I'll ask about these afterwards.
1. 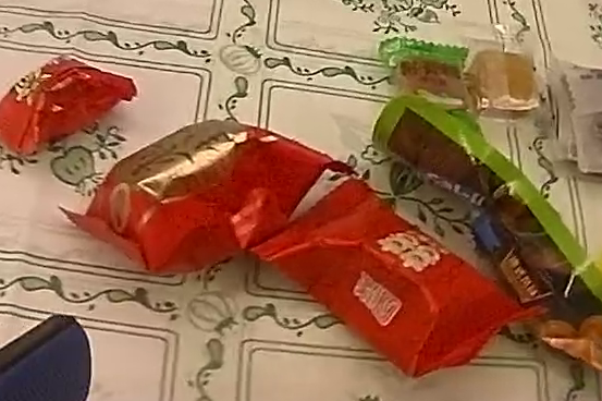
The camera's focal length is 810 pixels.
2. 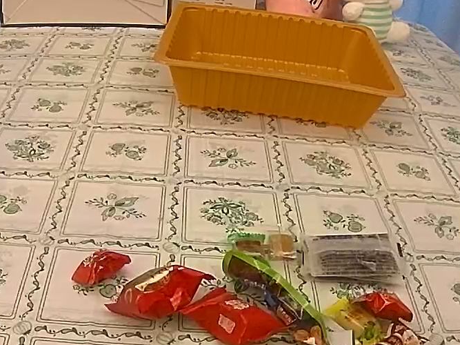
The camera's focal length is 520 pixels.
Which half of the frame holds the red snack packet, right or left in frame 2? Left.
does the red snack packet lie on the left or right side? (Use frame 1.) Right.
